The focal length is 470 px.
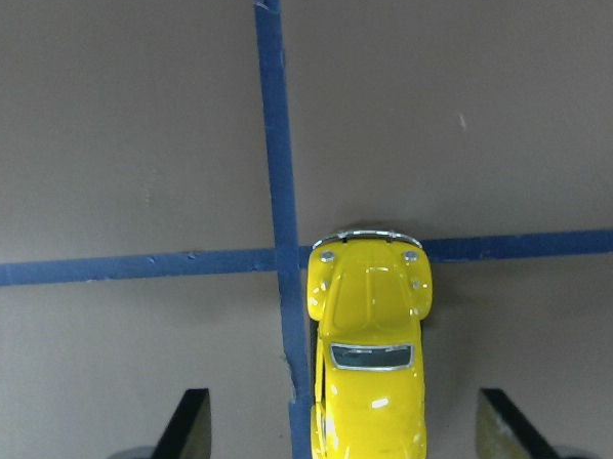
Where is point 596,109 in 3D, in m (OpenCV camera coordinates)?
(0.111, -0.046, 0.182)

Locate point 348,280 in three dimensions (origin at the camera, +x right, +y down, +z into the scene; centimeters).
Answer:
(1.4, 1.8, 16.4)

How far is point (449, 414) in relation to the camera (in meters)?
0.201

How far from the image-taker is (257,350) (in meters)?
0.199

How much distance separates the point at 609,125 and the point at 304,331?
14.4cm

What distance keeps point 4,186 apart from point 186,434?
0.446ft

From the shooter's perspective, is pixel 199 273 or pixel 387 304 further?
pixel 199 273

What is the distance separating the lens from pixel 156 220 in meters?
0.192

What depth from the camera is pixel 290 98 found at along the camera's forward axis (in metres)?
0.184

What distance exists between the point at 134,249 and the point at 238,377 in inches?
2.71

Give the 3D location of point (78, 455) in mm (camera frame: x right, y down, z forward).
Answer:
(-101, 100, 208)

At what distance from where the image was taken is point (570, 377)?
7.77 inches

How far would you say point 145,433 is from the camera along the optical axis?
8.11 inches

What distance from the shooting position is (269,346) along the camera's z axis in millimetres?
199

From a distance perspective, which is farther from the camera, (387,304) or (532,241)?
(532,241)

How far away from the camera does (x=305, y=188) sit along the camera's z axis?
0.618ft

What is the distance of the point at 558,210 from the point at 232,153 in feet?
0.429

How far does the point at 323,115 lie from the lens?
18.4 centimetres

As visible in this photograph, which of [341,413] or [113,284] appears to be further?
[113,284]

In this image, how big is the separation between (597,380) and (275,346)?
0.444ft

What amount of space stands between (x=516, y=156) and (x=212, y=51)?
0.124 meters
